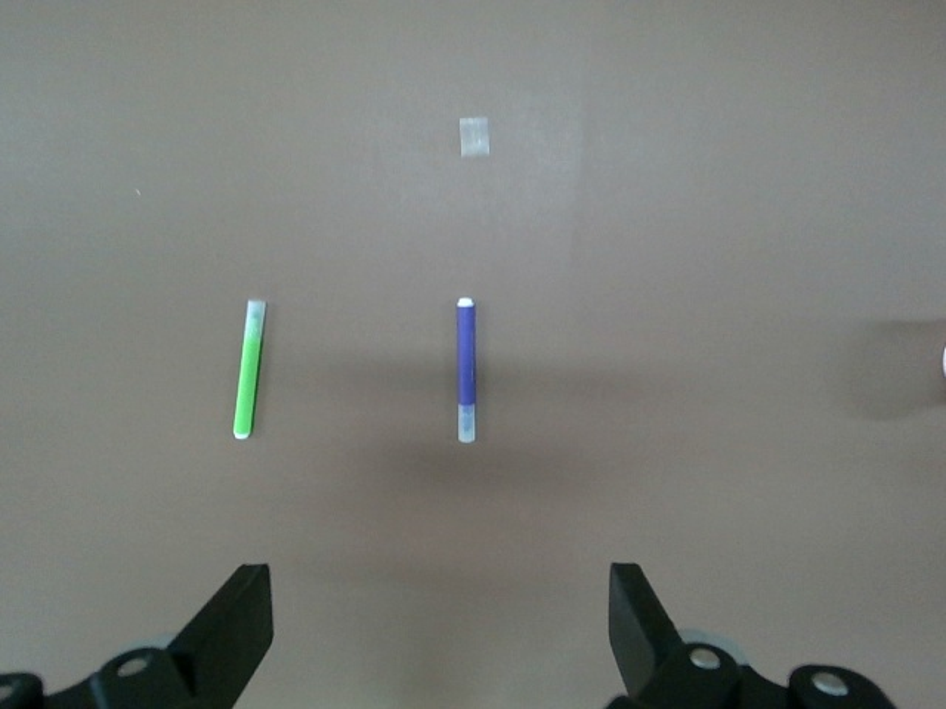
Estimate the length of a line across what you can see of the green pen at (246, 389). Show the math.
True size ≈ 13.4 cm
Opposite edges: (241, 439), (257, 300)
Apparent size = √((257 − 241)² + (439 − 300)²) = 140 px
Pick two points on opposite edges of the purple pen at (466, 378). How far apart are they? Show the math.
True size ≈ 13.5 cm
Opposite edges: (466, 297), (466, 442)
Apparent size = 442 − 297 = 145 px
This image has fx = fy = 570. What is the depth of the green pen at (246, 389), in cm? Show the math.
Distance = focal length × true size ÷ apparent size = 570 × 13.4 ÷ 140 = 54.6 cm
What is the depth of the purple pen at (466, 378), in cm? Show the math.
Distance = focal length × true size ÷ apparent size = 570 × 13.5 ÷ 145 = 53.1 cm
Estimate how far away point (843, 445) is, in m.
0.526
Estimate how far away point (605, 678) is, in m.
0.581
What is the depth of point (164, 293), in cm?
52.6
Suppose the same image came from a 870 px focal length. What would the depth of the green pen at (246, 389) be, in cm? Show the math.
Distance = focal length × true size ÷ apparent size = 870 × 13.4 ÷ 140 = 83.3 cm
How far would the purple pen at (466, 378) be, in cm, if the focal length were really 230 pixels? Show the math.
Distance = focal length × true size ÷ apparent size = 230 × 13.5 ÷ 145 = 21.4 cm
